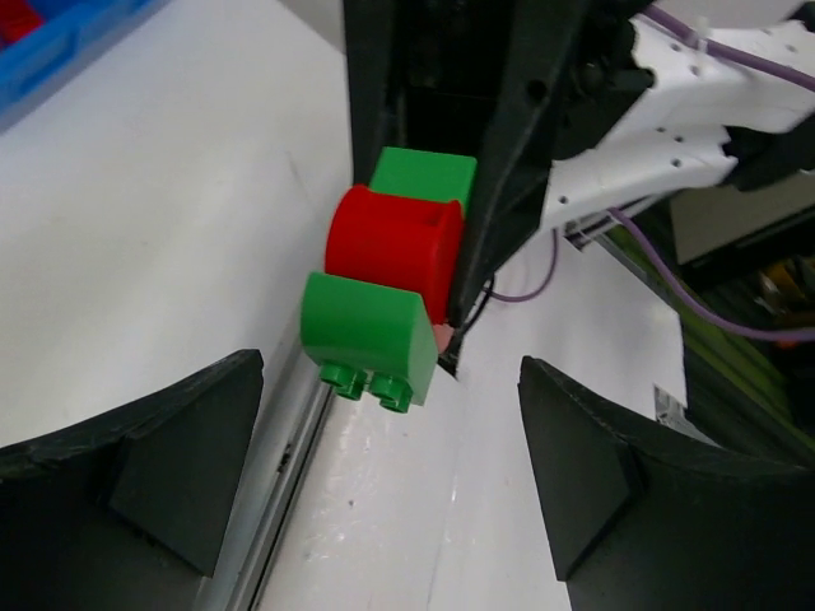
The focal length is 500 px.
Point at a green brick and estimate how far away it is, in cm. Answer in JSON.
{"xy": [434, 177], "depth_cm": 16.3}
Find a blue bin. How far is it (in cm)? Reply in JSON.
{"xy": [80, 28], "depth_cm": 39.3}
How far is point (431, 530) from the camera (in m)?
0.463
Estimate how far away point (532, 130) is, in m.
0.163
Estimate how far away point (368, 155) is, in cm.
17.2
